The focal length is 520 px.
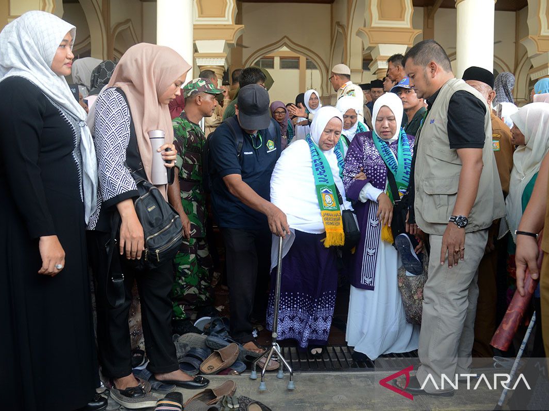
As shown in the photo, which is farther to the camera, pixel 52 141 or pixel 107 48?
pixel 107 48

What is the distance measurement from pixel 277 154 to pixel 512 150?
1.56 metres

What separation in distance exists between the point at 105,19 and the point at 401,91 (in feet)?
29.9

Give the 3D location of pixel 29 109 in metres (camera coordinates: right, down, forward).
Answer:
(-0.97, -0.38, 2.09)

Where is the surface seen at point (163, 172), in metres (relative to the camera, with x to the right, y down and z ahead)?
(-0.54, -0.16, 2.55)

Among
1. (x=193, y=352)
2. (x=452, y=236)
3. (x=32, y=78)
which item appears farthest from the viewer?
(x=193, y=352)

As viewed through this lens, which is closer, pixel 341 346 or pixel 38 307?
pixel 38 307

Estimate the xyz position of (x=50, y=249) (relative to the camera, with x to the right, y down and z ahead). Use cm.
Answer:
(-90, 18, 212)

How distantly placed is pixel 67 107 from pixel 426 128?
1.76m

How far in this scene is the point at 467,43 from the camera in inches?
244

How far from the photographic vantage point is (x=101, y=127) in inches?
94.7

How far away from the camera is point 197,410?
7.94 feet

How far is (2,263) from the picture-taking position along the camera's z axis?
214 cm

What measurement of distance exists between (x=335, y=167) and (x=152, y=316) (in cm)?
158

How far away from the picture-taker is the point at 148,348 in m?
2.69

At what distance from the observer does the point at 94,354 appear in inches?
95.1

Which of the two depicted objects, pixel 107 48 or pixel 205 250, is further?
pixel 107 48

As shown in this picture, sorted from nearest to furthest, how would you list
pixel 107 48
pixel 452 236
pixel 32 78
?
pixel 32 78, pixel 452 236, pixel 107 48

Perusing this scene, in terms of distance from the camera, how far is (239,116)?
328 centimetres

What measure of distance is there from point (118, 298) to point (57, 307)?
0.27m

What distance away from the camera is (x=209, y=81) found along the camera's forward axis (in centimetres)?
378

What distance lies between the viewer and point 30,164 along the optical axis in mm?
2085

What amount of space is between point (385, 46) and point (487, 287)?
564cm
